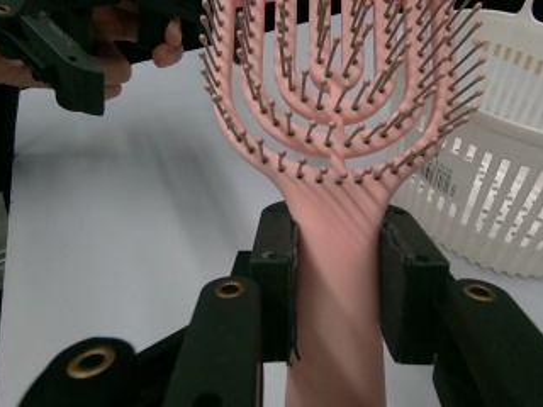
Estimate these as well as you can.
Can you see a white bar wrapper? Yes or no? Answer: No.
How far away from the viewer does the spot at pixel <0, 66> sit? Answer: About 253 mm.
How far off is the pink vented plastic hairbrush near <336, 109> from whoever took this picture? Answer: About 78 mm.
